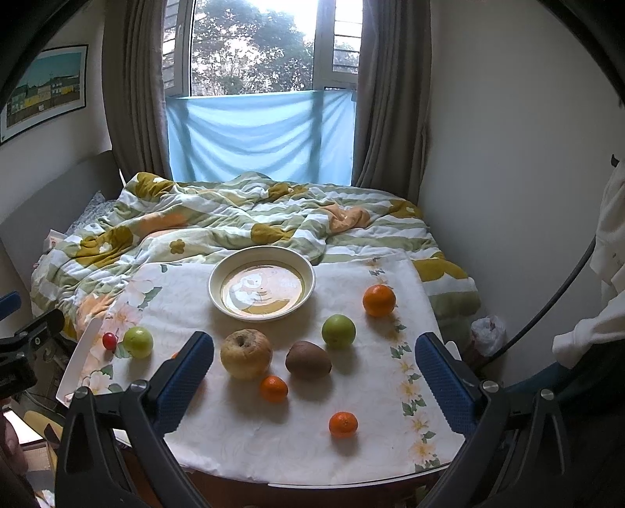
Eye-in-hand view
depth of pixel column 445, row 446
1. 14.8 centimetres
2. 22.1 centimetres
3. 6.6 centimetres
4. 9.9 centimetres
2

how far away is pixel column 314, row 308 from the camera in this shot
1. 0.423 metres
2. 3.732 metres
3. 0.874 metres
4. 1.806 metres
1

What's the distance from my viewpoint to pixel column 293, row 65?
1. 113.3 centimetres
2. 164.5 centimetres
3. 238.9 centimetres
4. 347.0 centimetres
1

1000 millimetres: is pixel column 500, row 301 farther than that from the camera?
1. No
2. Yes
1

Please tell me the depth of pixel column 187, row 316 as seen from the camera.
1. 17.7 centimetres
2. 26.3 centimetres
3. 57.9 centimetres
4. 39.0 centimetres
4

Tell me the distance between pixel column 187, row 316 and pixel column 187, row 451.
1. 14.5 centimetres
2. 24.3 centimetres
2

